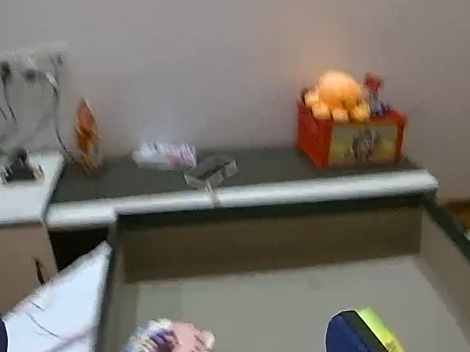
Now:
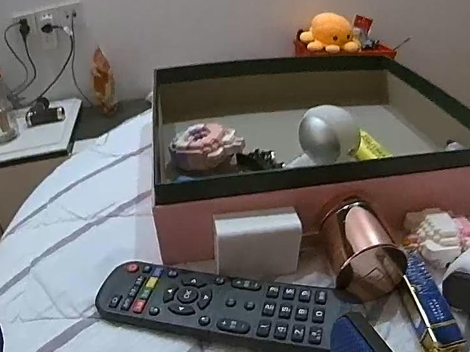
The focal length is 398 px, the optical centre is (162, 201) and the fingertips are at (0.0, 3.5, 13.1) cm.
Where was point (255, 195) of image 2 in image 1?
out of view
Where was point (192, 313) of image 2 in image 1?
out of view
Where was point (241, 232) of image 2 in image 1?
out of view
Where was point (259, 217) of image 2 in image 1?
out of view
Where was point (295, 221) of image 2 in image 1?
out of view
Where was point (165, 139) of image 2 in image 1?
[121, 322]
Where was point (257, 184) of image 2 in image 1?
out of view
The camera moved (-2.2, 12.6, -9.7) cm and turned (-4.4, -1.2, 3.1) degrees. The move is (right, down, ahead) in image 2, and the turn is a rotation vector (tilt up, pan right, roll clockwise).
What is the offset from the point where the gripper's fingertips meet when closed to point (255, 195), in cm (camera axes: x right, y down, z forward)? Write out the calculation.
Same point in image 1: out of view, so can't triangulate
Depth by eye ≈ 22.5 cm
Right of the camera = (x − centre x) × depth ÷ focal length = (255 − 162) × 22.5 ÷ 398 = 5.3 cm
Down from the camera = (y − centre y) × depth ÷ focal length = (195 − 201) × 22.5 ÷ 398 = -0.3 cm
From the fingertips = (right, down, depth) − fingertips = (5.3, -0.3, 22.5) − (0.0, 3.5, 13.1) = (5.3, -3.8, 9.4) cm
If I closed now, would that point be between the fingertips? no
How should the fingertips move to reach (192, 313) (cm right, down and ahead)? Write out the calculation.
Same point in image 1: out of view, so can't triangulate
Depth by eye ≈ 20.1 cm
Right of the camera ≈ 1.6 cm
Down from the camera ≈ 5.9 cm
From the fingertips = (right, down, depth) − fingertips = (1.6, 5.9, 20.1) − (0.0, 3.5, 13.1) = (1.6, 2.4, 7.0) cm
If I closed now, would that point be between the fingertips? no
